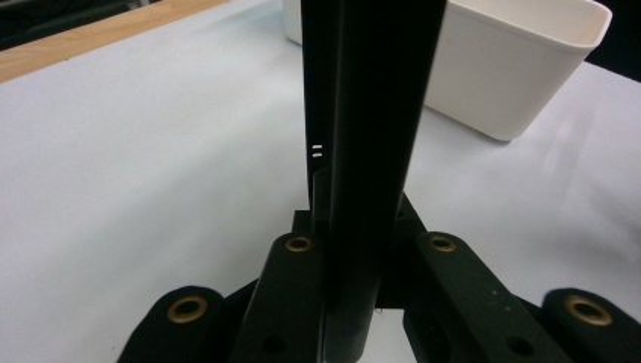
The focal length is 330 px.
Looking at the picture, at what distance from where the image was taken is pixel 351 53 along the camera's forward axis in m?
0.049

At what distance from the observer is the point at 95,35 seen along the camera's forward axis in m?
0.382

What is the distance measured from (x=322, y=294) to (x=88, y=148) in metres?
0.257

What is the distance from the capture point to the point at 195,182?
233 mm

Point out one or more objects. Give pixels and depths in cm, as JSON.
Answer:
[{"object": "case", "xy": [363, 152], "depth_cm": 5.6}]

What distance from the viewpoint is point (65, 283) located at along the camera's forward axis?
18.1 centimetres

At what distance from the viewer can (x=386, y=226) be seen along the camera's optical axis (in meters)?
0.067

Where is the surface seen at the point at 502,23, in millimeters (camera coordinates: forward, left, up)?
(227, -127, 111)

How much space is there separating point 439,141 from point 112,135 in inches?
10.54

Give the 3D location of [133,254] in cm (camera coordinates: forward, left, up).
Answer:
(19.5, 11.2, -4.4)

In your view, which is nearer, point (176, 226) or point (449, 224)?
point (176, 226)

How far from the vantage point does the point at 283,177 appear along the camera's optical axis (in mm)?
243

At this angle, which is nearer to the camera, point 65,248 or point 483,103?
point 65,248

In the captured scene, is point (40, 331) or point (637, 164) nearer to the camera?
point (40, 331)

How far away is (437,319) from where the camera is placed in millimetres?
64

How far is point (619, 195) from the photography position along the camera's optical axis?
26.3 cm

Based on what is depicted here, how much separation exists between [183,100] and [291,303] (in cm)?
27.5

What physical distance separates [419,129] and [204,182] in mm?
188
